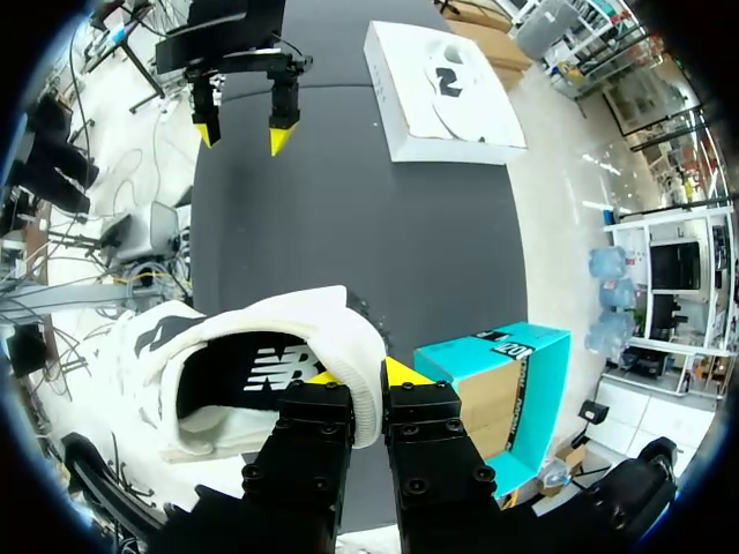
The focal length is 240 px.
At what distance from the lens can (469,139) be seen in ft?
1.21

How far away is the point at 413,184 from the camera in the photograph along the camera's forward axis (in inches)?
17.79

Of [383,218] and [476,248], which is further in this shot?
[476,248]

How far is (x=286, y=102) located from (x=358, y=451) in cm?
59.8

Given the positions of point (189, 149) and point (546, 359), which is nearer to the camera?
point (546, 359)

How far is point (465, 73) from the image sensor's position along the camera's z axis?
381 mm

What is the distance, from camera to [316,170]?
42.0cm

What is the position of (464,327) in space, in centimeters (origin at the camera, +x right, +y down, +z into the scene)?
(19.0, 11.3, 46.6)

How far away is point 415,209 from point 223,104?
500 millimetres

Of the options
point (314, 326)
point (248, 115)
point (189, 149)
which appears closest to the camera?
point (314, 326)

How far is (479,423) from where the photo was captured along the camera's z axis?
1.543 feet

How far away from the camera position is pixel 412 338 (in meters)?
0.45

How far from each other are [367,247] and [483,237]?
0.25 meters

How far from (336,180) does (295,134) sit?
0.14 metres

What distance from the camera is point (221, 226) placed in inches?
15.22

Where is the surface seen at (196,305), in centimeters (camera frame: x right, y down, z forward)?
(-33.0, 6.3, 37.5)

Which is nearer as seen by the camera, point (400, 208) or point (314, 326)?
point (314, 326)

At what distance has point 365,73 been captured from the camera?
1.443ft

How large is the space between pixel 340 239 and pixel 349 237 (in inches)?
0.66

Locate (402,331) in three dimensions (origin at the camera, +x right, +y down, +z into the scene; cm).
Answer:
(5.7, 11.1, 44.3)

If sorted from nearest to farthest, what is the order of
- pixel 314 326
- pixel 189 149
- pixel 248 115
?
pixel 314 326, pixel 248 115, pixel 189 149

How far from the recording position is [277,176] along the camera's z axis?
40.7cm

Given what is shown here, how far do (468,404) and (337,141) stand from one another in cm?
62.5
